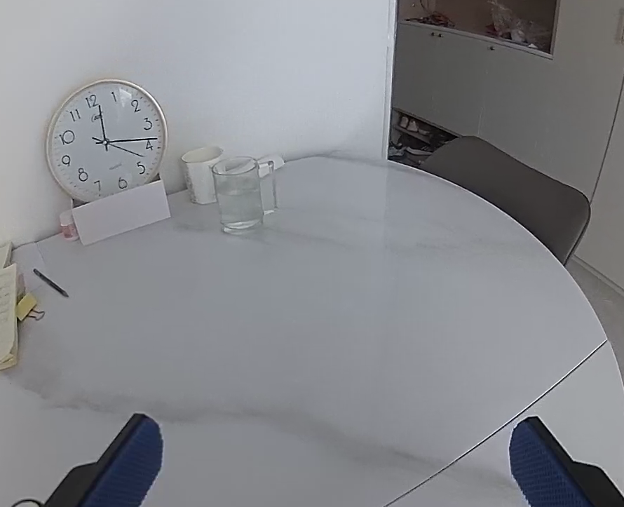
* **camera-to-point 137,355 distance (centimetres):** 54.3
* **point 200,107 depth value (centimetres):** 87.7
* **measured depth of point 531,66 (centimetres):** 181.5
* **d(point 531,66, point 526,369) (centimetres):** 189.2
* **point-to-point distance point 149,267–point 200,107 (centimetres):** 38.1
